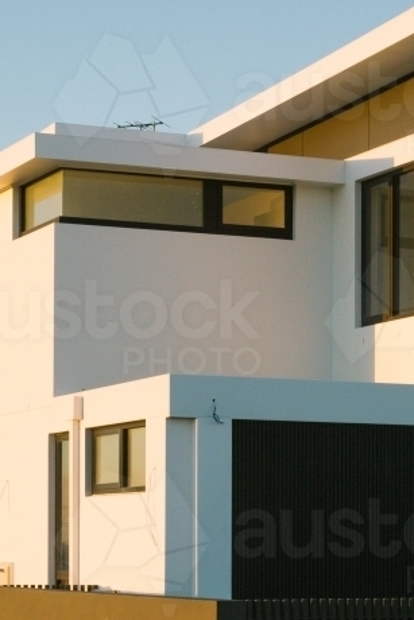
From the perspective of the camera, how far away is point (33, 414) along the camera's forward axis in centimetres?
2188

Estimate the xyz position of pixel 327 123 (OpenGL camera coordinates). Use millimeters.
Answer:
(1745, 2706, -23093)

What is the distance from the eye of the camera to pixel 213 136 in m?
24.4

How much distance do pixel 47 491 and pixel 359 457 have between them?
5.28 meters

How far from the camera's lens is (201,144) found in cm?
2521

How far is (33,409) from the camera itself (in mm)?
21887

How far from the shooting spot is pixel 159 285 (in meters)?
21.8

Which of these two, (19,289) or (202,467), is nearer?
(202,467)

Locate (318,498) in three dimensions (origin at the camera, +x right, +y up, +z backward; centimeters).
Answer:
(124, -209, -1744)

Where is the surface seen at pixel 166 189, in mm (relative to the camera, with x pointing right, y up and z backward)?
(-560, 1676, -22208)

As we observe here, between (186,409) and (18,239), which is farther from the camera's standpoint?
(18,239)

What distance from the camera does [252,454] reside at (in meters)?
17.3

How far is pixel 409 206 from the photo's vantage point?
20800 mm

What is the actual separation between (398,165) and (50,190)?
4.97 metres

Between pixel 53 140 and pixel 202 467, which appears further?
pixel 53 140

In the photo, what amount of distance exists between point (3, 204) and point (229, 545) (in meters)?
8.23

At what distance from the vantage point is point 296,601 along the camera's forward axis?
15063mm

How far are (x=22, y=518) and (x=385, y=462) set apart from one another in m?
6.48

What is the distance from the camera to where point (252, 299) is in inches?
873

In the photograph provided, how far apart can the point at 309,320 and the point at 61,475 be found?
13.7 feet

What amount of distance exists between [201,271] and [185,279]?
0.92 feet
